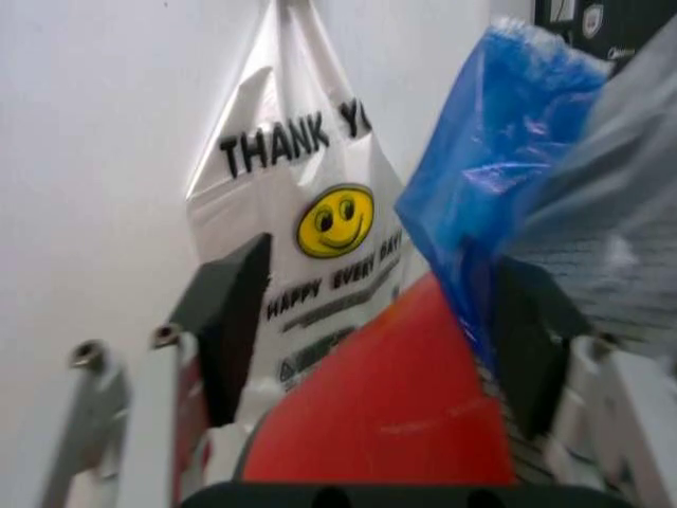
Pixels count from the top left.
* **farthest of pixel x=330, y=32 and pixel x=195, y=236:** pixel x=330, y=32
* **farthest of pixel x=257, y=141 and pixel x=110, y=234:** pixel x=257, y=141
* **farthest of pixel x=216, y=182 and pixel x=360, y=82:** pixel x=360, y=82
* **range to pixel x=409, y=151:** 57.7 centimeters
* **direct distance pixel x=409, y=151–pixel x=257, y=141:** 29.5 centimeters
